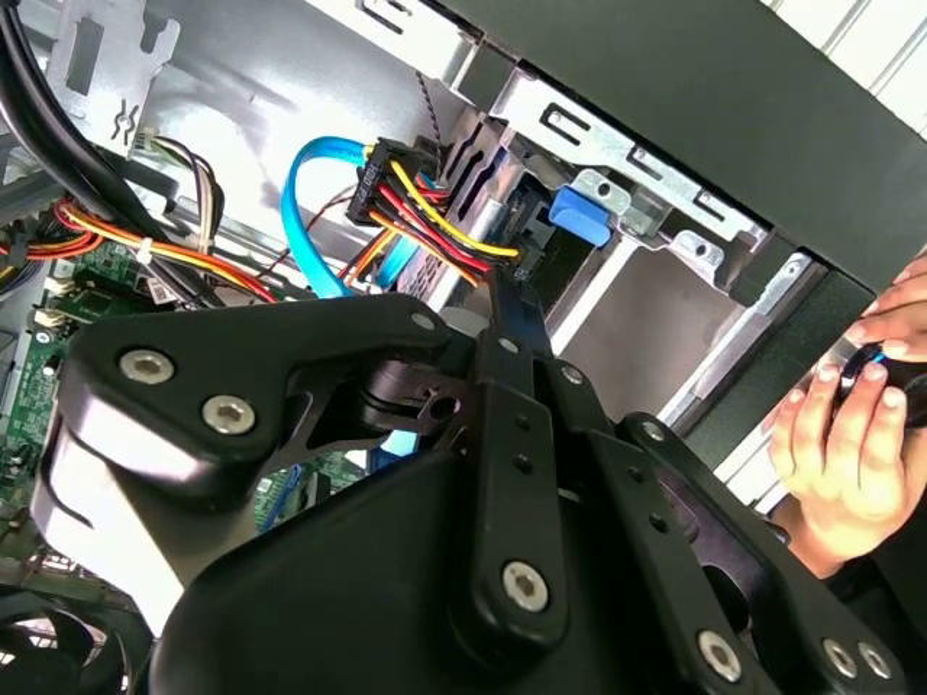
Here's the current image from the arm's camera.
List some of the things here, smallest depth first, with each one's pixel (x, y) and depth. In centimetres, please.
1. blue plastic latch: [569, 210], 14.9 cm
2. black power connector: [420, 158], 15.7 cm
3. multicolored wire bundle: [409, 209], 15.7 cm
4. multicolored wire bundle: [210, 196], 23.7 cm
5. multicolored wire bundle: [87, 242], 25.5 cm
6. black computer fan: [48, 645], 31.1 cm

